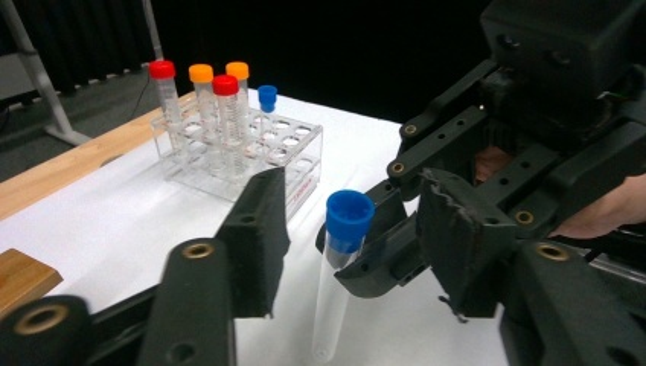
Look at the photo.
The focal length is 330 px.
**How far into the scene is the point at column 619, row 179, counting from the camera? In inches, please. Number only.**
4.6

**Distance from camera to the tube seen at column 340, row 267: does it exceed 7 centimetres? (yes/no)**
yes

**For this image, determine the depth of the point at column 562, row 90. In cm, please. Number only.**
12.8

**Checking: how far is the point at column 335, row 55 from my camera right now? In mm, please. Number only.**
1039

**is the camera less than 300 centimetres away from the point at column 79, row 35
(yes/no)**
yes

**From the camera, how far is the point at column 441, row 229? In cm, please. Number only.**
8.4

